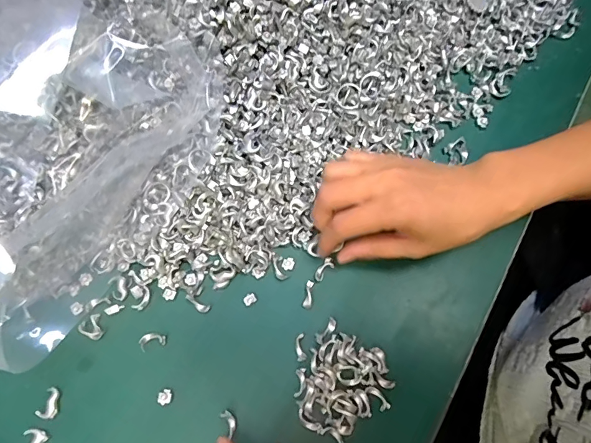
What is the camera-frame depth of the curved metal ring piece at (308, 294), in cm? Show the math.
Opposite edges: (311, 280), (306, 308)
Real size across the line of sight ~ 2.2 cm
Apparent size = sqrt((311 - 306)**2 + (308 - 280)**2) = 28 px
Focal length ~ 410 px
Depth = focal length * real size / apparent size = 410 * 2.2 / 28 = 32.2 cm
